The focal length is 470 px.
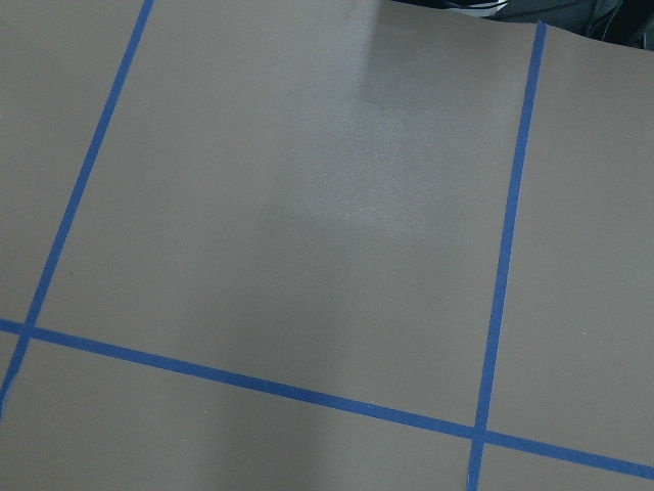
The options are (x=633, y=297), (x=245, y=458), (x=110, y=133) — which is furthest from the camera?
(x=110, y=133)

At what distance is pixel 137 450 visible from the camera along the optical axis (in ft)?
1.30

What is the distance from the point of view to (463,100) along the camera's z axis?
468 mm

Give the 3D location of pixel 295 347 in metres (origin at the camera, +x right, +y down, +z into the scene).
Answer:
(-0.028, 0.091, 0.415)

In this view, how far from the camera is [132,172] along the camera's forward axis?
0.45 metres

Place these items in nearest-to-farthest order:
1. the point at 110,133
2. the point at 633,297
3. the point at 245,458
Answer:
1. the point at 245,458
2. the point at 633,297
3. the point at 110,133

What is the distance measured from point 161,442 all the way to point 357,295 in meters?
0.21

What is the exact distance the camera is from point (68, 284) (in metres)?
0.43

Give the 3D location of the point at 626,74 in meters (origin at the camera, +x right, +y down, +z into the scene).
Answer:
(0.303, -0.172, 0.475)

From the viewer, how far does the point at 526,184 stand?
449 mm

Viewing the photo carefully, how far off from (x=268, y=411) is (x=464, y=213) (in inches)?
9.90

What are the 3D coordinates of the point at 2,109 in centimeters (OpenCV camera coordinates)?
(-32.1, -13.2, 46.3)

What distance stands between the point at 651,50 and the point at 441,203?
1.039ft

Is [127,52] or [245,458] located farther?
[127,52]

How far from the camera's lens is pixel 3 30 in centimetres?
48.3

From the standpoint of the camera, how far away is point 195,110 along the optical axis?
0.46m

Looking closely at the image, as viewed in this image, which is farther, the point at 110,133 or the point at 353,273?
the point at 110,133

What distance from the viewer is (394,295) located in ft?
1.40

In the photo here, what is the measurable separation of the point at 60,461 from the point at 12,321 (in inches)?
5.08

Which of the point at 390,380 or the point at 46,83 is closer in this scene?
the point at 390,380

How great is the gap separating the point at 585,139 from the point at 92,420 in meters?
0.52

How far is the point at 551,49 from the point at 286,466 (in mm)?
474

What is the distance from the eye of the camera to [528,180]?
450mm
